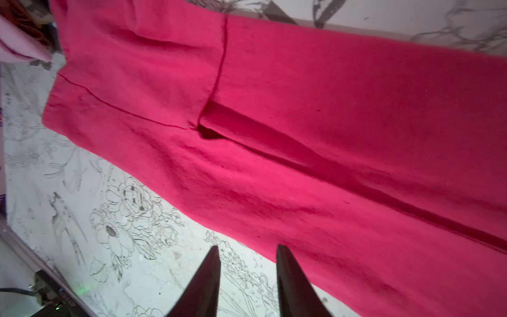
(1) To get my fingers lined up with the crimson cloth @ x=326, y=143, which way and how far do I move sideways?
Solution: right by 6.1 cm
(2) How much more must the gripper move forward for its fingers to be level with the crimson cloth?
Solution: 7.0 cm
